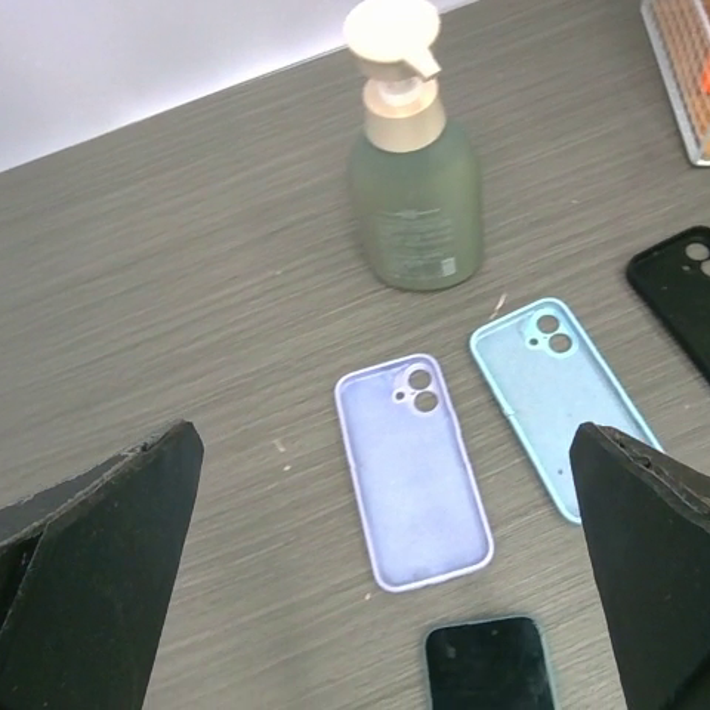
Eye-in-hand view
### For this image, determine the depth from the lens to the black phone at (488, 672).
36.1cm.

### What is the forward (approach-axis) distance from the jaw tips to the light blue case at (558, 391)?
17.9cm.

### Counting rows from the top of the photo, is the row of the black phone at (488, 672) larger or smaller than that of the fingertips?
Larger.

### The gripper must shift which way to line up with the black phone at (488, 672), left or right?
Right.

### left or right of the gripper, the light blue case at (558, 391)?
Right.

